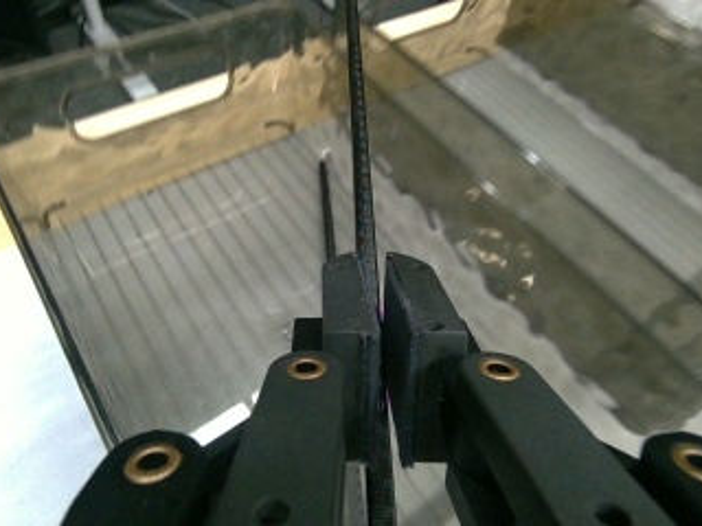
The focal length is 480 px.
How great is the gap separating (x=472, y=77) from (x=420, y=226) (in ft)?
0.583

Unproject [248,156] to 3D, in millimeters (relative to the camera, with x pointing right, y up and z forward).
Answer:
(-60, 63, 279)

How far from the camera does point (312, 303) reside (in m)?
0.232

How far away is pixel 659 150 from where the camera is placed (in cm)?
30.9

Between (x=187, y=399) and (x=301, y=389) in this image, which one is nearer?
(x=301, y=389)

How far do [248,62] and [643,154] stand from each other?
25.7cm

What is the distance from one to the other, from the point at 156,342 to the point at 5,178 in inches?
3.59

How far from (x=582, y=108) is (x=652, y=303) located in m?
0.199

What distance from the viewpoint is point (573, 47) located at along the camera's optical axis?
321 millimetres

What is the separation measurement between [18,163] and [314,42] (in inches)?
6.19

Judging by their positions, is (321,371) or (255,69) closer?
(321,371)

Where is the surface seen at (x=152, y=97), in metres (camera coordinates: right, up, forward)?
(-0.100, 0.083, 0.234)

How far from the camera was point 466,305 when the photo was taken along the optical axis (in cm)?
22.9

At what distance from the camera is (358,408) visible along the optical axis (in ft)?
0.259

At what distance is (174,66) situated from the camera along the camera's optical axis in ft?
0.754

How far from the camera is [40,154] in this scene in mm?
221

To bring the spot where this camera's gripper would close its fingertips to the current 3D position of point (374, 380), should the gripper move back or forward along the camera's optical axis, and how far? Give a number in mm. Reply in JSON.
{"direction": "back", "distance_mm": 33}

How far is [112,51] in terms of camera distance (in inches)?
8.29

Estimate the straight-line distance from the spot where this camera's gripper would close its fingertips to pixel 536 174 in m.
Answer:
0.121

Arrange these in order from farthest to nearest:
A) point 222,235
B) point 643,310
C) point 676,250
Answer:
point 676,250 > point 222,235 > point 643,310

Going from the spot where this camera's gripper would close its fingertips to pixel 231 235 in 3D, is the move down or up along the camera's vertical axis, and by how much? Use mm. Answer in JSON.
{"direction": "up", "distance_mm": 22}

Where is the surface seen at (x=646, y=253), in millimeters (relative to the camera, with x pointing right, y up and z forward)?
(108, 4, 178)

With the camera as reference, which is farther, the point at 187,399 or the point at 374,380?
the point at 187,399

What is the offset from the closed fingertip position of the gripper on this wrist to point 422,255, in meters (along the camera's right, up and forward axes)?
(0.031, 0.011, 0.127)

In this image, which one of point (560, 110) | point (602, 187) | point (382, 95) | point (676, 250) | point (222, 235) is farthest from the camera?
point (560, 110)

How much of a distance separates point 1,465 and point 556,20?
39.7 centimetres

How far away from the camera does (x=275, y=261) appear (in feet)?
0.794
